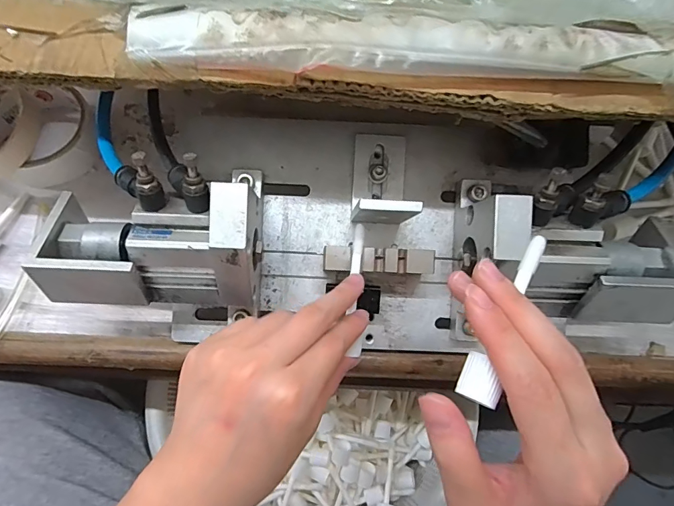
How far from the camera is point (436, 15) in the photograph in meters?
0.213

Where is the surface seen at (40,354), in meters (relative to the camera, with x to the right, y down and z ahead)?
(-0.215, 0.074, 0.287)

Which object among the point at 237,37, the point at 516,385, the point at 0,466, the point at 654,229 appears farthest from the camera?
the point at 0,466

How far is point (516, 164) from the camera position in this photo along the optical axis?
292mm

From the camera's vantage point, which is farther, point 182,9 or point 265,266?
point 265,266

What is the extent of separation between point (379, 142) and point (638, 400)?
30.1 centimetres

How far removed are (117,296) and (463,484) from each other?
21.1cm

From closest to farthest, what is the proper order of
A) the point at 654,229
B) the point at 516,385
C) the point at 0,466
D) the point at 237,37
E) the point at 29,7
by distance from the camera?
the point at 516,385 → the point at 237,37 → the point at 29,7 → the point at 654,229 → the point at 0,466

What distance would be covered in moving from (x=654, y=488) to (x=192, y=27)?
53.14 inches

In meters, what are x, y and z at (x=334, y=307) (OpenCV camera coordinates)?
(-0.002, 0.030, 0.226)

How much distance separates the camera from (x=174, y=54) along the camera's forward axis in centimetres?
20.6

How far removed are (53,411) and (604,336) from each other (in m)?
0.457

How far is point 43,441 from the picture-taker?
0.324m

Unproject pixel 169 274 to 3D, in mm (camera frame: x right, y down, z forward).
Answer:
(-102, 14, 246)

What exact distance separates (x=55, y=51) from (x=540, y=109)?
0.251 meters

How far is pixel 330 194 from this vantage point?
0.972 ft

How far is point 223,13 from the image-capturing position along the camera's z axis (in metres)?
0.208

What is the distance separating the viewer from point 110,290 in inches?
9.39

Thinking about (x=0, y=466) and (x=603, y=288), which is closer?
(x=603, y=288)

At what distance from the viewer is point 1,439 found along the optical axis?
1.021 feet

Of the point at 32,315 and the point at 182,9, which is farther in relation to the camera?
the point at 32,315

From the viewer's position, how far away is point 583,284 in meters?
0.250

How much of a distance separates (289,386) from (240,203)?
101mm
